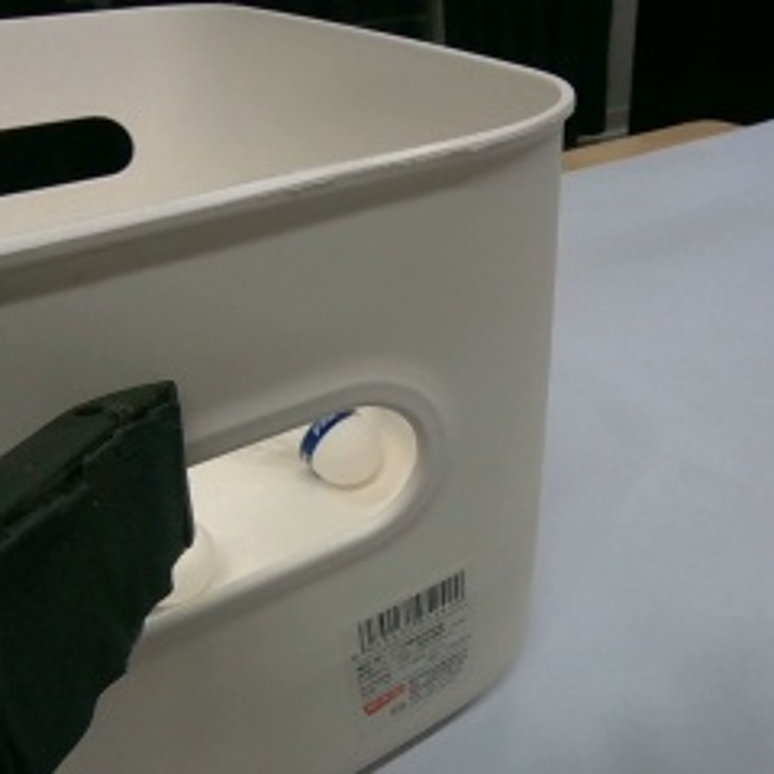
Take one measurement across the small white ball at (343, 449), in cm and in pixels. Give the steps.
Actual size ≈ 2.9 cm
Edges: (301, 449), (382, 449)
Size in pixels = 382 − 301 = 81 px
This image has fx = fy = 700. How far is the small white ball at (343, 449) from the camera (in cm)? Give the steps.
Distance from the camera = focal length × actual size ÷ size in pixels = 700 × 2.9 ÷ 81 = 25.1 cm
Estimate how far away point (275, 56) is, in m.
0.241
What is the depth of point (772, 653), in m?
0.195
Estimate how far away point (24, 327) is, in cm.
8.1
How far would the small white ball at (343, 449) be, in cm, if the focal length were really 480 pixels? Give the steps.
Distance from the camera = focal length × actual size ÷ size in pixels = 480 × 2.9 ÷ 81 = 17.2 cm
